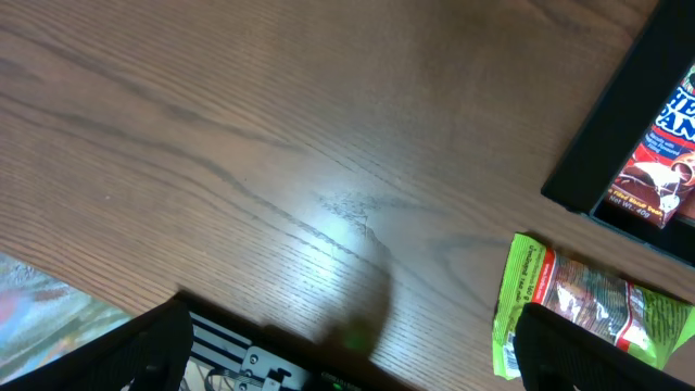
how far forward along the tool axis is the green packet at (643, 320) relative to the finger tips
14.5 cm
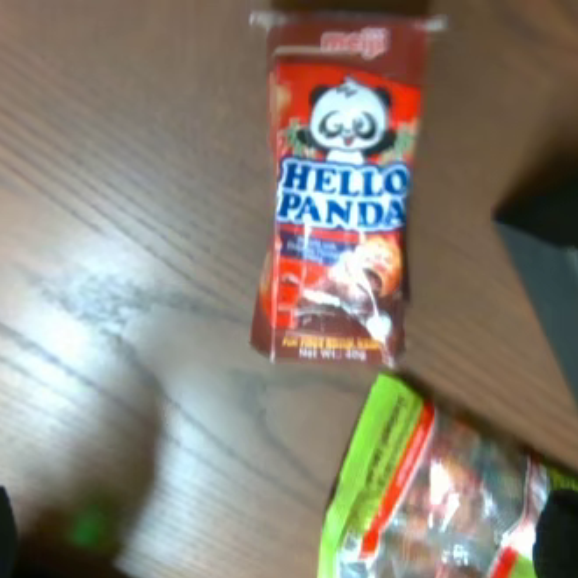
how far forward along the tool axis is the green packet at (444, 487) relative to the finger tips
16.0 cm
